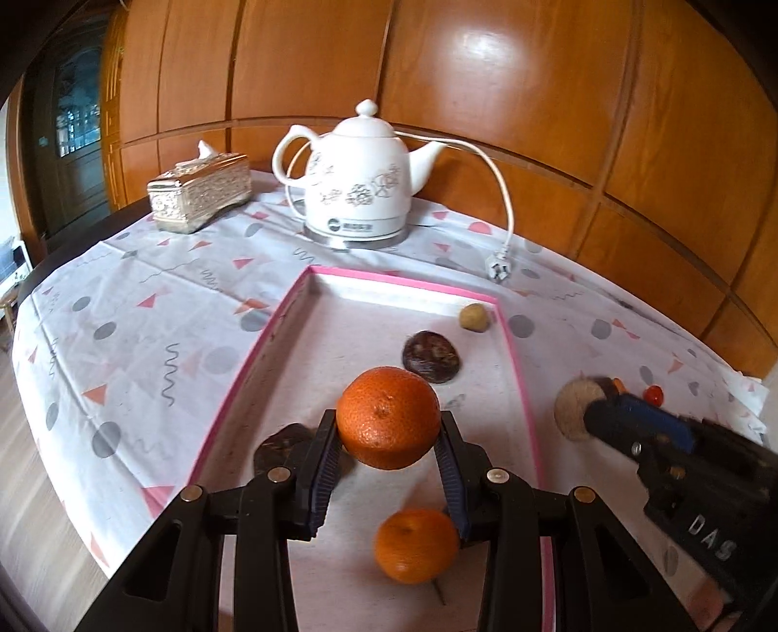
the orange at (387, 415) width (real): 37mm
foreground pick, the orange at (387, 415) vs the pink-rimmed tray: the orange
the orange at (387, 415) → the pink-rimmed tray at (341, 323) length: 173mm
